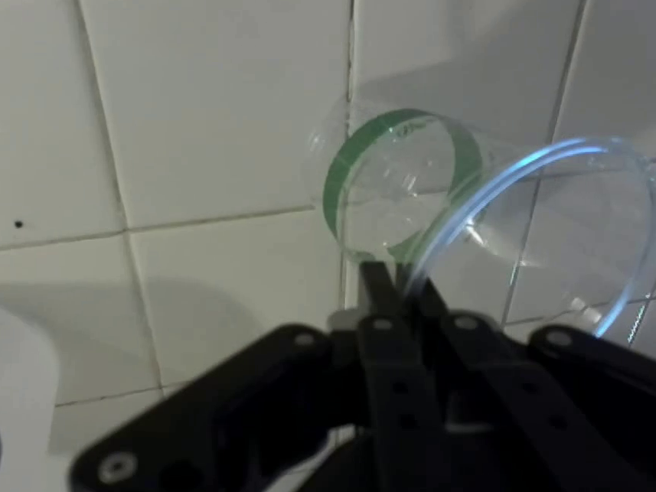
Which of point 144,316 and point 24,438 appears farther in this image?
point 144,316

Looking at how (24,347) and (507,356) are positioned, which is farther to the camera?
(24,347)

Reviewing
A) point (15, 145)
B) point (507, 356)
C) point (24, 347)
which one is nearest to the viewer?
point (507, 356)

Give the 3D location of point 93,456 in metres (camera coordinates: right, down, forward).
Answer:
(-0.037, 0.033, 0.086)

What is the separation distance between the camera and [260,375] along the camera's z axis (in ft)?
0.353

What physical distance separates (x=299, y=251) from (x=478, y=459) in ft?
0.713

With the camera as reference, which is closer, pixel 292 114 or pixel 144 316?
pixel 292 114

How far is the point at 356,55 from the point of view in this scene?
25.0 centimetres

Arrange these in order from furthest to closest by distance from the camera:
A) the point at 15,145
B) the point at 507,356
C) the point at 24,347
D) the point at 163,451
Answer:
the point at 24,347
the point at 15,145
the point at 507,356
the point at 163,451

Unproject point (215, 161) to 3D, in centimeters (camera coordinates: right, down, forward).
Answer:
(-5.3, -4.0, 26.1)

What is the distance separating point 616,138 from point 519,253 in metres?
0.082

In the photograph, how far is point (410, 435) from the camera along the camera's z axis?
8.7 centimetres

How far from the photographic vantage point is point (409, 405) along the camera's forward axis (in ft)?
0.310

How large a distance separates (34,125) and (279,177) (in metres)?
0.111

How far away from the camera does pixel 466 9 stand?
25.2 cm

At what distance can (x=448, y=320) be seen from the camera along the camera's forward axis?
133 millimetres

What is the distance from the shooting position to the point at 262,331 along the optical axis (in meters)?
0.328

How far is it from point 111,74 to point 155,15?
0.031 metres

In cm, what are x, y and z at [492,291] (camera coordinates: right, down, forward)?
(10.2, 2.8, 35.7)

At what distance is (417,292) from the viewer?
0.152m

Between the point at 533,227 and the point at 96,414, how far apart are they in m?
0.283

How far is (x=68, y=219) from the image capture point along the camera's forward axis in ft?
0.846

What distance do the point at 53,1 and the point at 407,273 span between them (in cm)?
17.0
